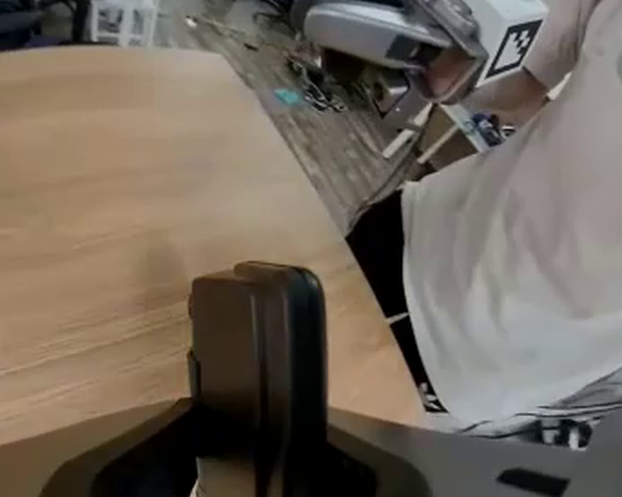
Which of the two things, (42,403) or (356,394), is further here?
(356,394)

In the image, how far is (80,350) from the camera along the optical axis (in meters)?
0.156

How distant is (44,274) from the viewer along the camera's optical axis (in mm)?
160

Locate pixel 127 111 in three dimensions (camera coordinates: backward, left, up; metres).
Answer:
(-0.295, 0.232, 0.193)

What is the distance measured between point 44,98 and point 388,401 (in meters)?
0.600

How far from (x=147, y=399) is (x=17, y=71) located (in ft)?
1.614

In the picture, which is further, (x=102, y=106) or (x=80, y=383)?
(x=102, y=106)

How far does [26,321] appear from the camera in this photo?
136 mm

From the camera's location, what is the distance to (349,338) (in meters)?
0.328

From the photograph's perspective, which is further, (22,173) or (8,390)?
(22,173)

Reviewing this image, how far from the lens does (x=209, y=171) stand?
12.62 inches

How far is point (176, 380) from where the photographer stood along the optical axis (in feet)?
0.633

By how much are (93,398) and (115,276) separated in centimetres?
10.7

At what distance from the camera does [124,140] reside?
0.887ft

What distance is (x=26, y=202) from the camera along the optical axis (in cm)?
17.2

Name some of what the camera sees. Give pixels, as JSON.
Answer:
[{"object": "calculator", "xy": [262, 410]}]

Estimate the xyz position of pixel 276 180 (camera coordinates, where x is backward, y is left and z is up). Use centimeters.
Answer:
(-37.9, 4.5, 9.5)

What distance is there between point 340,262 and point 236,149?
0.690ft
